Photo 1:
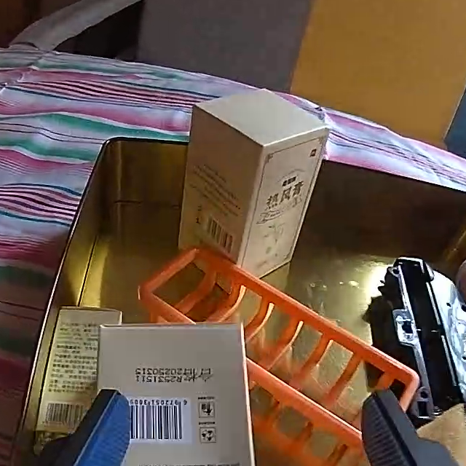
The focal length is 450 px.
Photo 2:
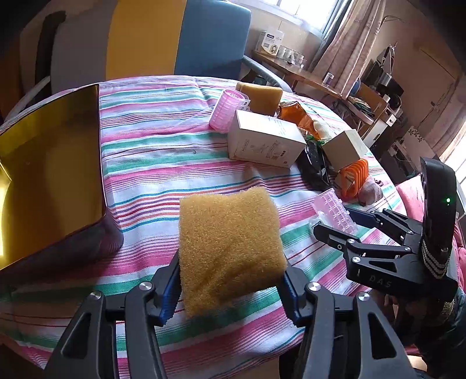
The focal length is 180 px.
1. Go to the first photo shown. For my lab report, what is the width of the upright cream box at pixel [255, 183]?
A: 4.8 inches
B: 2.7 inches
B
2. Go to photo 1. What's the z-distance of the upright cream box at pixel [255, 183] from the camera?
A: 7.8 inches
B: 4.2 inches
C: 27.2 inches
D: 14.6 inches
A
